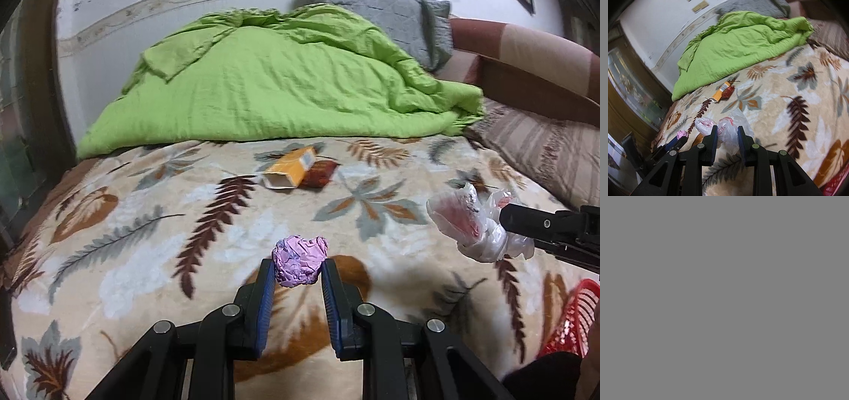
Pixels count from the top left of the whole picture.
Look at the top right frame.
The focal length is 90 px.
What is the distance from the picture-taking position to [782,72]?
292 millimetres

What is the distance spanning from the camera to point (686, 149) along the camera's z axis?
0.287 m

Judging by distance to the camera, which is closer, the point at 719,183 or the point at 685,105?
the point at 719,183

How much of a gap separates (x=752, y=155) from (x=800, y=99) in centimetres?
21.1

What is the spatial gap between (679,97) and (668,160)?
79.2 cm

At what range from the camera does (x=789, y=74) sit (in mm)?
264

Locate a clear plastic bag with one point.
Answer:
(728,134)

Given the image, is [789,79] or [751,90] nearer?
[789,79]

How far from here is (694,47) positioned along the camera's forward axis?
61.8 centimetres

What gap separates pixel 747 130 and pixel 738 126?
0.019 metres

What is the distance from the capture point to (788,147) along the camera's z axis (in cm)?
13.5

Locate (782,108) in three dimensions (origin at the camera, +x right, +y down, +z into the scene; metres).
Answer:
(0.140, 0.012, 0.201)

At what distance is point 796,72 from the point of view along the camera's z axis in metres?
0.251

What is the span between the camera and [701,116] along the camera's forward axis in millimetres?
398

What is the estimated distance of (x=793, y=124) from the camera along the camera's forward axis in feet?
0.518

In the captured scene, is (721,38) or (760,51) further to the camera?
(721,38)

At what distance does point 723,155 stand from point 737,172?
59mm

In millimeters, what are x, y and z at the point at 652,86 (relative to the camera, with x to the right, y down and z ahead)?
(-987, -239, 913)
